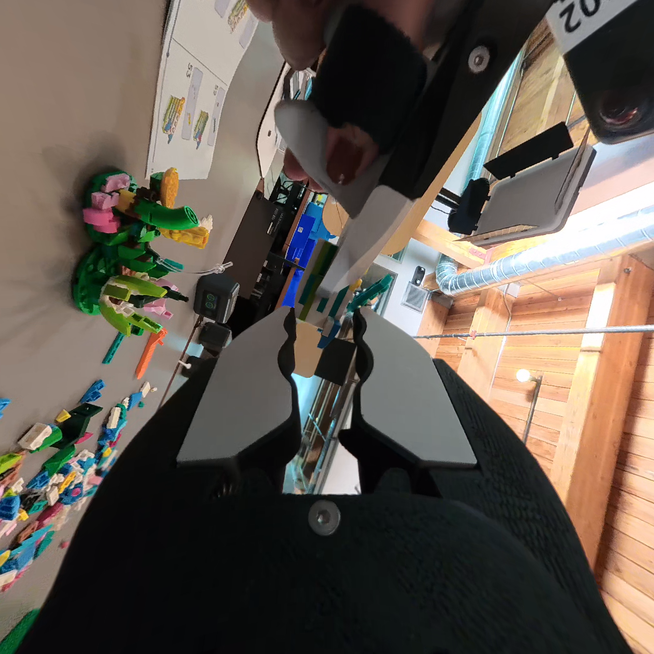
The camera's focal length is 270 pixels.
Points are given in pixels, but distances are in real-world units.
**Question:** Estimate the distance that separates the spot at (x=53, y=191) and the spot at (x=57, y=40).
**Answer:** 68 millimetres

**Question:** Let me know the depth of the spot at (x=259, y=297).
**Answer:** 2018 millimetres

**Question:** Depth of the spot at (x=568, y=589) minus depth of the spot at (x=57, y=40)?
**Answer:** -82 millimetres

